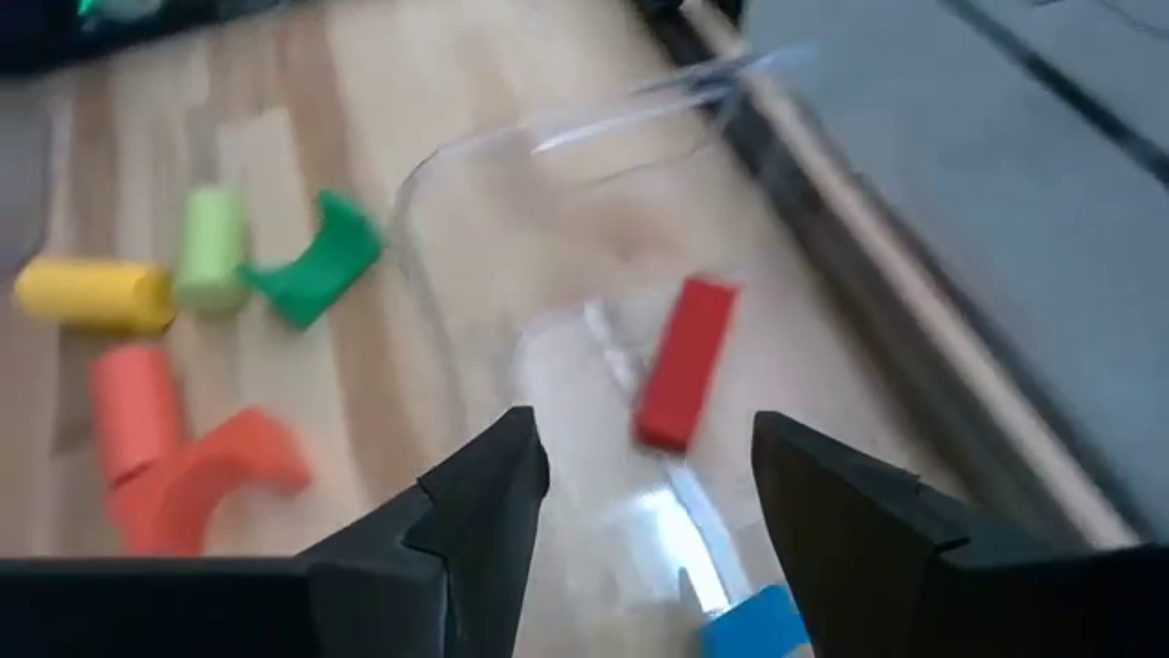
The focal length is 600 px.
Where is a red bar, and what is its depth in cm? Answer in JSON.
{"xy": [667, 413], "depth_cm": 24.0}
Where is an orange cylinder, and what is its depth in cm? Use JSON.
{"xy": [132, 377], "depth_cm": 25.8}
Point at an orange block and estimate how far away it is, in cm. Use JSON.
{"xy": [165, 503], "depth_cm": 22.4}
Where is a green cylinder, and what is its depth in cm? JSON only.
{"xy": [212, 253], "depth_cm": 28.0}
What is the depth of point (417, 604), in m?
0.05
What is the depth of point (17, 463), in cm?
26.5
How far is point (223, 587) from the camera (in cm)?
3.5
